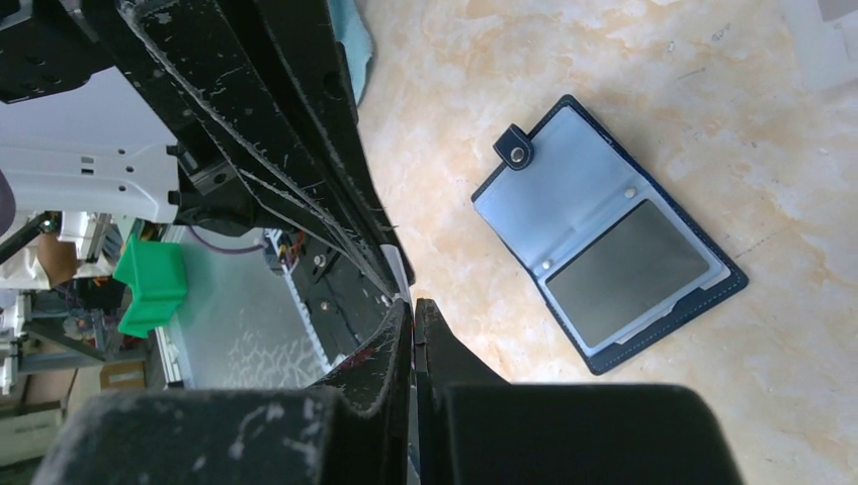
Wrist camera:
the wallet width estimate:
10 cm
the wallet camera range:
26 cm
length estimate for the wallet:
15 cm
